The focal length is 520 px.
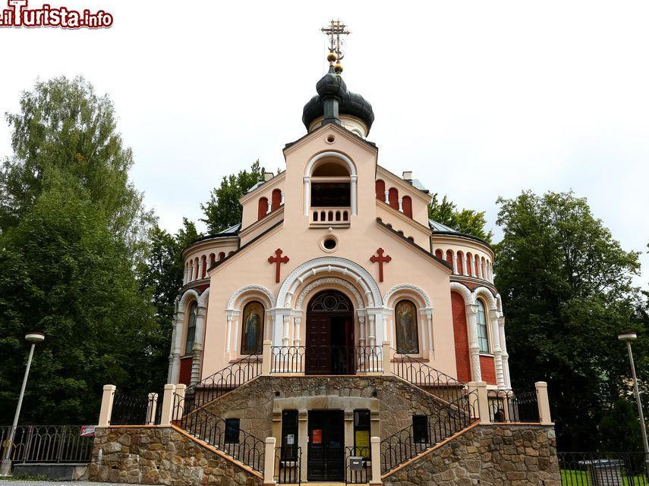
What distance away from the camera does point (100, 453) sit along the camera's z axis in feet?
40.9

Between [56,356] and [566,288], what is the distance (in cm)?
2439

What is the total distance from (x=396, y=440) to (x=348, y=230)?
7605 mm

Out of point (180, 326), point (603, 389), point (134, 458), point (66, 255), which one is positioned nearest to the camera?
point (134, 458)

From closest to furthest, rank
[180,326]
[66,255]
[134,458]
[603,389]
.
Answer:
[134,458], [66,255], [180,326], [603,389]

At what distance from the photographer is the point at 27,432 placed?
622 inches

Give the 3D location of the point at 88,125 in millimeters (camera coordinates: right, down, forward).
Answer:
(-12528, -6249, 28075)

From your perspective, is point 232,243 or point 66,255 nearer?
point 66,255

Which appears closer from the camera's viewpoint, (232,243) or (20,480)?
(20,480)

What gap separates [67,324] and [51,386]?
2.01 m

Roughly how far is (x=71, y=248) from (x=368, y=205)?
11.0 metres

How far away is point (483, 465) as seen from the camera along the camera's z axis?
1193 cm

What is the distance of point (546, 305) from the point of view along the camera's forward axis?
28353mm

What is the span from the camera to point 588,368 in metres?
26.1

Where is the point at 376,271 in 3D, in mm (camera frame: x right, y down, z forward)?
(1794, 960, 17786)

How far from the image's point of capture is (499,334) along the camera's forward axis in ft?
70.3

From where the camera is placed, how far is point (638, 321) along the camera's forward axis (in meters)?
24.5

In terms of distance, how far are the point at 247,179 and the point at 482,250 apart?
1667 cm

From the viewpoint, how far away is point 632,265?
28864 mm

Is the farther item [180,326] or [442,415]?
[180,326]

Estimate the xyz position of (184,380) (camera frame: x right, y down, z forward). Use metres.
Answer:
(-5.50, 5.45, 20.69)

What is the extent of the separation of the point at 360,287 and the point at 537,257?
1544 centimetres

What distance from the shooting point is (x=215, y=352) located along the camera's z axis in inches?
675
